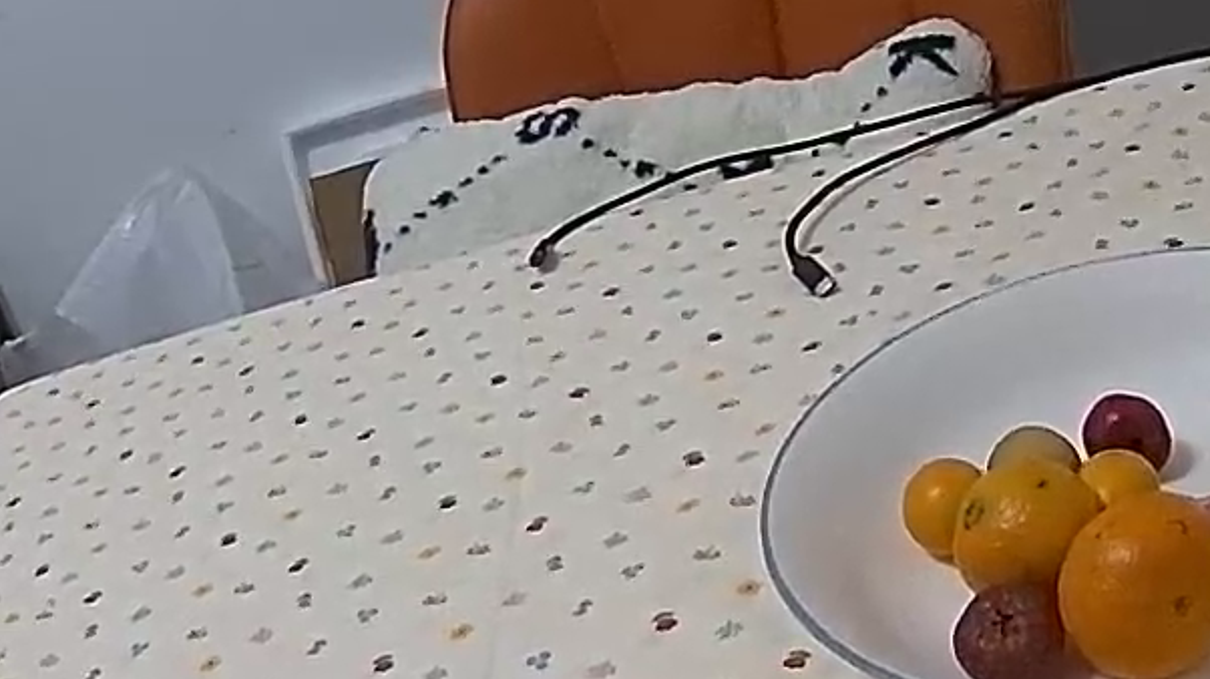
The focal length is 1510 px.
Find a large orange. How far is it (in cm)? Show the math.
Position in the image: (1146, 591)
Edges: (1096, 666), (1201, 509)
Span in pixels = √((1201 - 1096)² + (666 - 509)²) = 189 px
Actual span ≈ 4.2 cm
Distance from the camera = focal length · actual span / span in pixels = 1510 · 4.2 / 189 = 33.6 cm
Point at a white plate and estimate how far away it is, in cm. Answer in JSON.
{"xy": [1168, 328], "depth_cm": 43.0}
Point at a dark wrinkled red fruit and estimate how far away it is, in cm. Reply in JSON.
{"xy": [1012, 645], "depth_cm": 33.1}
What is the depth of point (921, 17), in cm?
100.0
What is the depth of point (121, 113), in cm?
190.5
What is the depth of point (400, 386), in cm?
60.5
